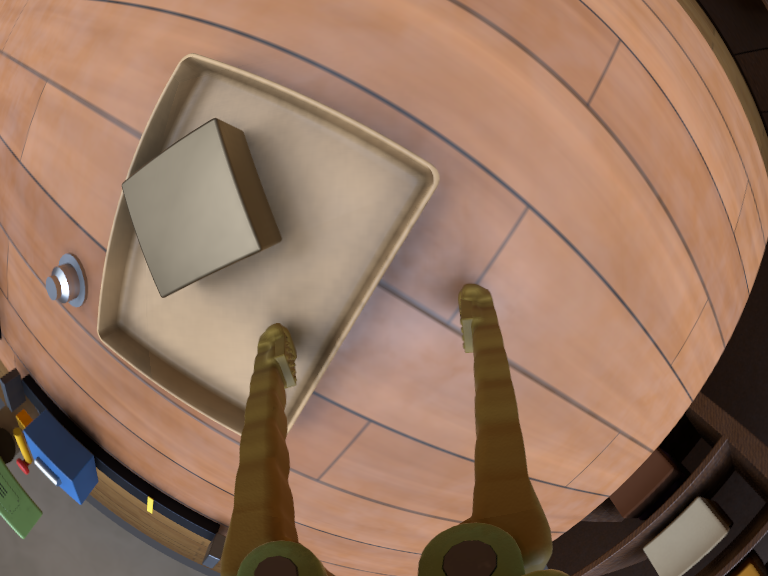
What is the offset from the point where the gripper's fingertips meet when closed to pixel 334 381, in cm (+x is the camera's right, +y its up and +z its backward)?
(-2.8, -4.2, -2.2)

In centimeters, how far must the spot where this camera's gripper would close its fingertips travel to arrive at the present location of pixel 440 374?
6.2

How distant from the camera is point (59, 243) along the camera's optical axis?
0.15 meters

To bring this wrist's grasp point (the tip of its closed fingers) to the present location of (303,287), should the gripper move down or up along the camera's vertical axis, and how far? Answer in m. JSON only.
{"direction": "up", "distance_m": 0.021}

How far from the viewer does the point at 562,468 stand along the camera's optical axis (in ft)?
0.79

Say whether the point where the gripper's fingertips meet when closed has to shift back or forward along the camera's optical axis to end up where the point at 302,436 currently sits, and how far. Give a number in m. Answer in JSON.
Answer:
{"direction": "forward", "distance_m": 0.036}

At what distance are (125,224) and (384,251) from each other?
0.17 meters

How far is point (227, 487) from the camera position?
0.23 meters

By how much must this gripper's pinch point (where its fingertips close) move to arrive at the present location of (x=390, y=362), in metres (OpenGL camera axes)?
(0.010, -0.028, -0.019)

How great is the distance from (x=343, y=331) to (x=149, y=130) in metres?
0.16

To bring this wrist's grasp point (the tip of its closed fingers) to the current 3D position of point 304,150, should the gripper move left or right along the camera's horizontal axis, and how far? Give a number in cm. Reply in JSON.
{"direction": "left", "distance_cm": 3.8}

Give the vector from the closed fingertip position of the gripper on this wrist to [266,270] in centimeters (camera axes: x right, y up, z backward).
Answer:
(-6.3, 3.0, 0.6)

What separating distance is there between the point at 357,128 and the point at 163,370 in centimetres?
20.2

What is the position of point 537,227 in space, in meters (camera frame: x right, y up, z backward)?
(0.096, 0.038, -0.170)

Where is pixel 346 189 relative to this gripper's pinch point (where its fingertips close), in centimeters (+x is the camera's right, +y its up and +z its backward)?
(-1.5, 7.3, 1.6)

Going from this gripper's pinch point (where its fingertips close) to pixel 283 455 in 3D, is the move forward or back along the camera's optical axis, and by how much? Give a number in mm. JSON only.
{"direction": "back", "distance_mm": 91}

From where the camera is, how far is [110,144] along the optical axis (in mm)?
139

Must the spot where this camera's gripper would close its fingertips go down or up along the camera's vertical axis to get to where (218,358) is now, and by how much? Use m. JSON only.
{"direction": "down", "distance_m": 0.028}

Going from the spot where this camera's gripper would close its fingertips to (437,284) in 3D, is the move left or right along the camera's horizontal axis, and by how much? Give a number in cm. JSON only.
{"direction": "right", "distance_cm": 3.7}

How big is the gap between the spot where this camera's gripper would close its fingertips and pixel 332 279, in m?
0.04
